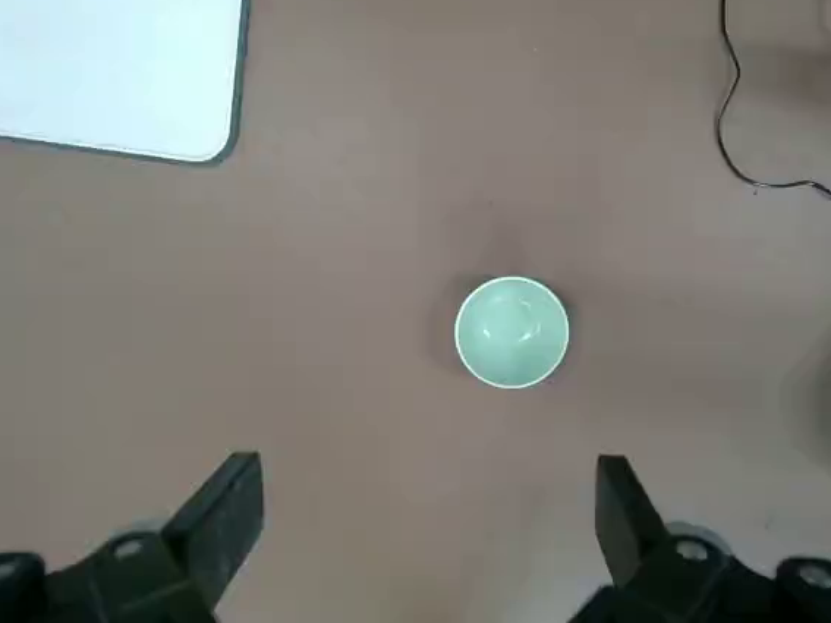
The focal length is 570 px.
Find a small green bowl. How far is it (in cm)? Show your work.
Position in the image: (510, 329)
Edge pixels: (455, 332), (569, 332)
Size in pixels = 569 - 455 = 114 px
Real size ~ 12.4 cm
Depth = focal length * real size / size in pixels = 570 * 12.4 / 114 = 62.0 cm
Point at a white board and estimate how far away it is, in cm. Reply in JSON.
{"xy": [119, 15], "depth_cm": 61.1}
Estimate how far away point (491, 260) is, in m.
0.647
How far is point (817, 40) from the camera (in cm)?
61.9
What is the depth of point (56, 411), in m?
0.664
